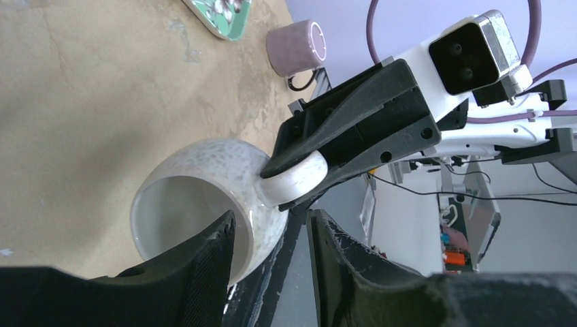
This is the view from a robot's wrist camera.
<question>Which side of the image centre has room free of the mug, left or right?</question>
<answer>right</answer>
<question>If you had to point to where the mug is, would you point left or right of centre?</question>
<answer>left</answer>
